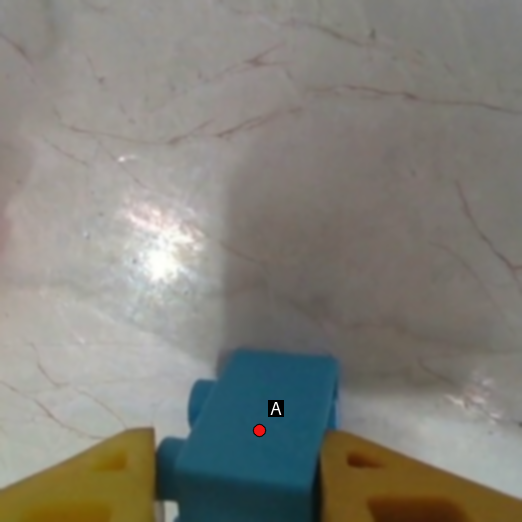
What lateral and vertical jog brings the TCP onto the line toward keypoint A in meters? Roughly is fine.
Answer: 0.00 m to the right and 0.01 m up
